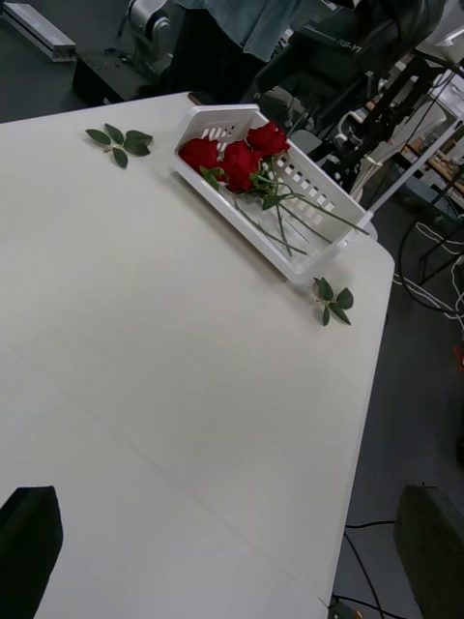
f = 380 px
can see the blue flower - No.
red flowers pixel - (233, 160)
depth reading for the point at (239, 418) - 0.479 metres.
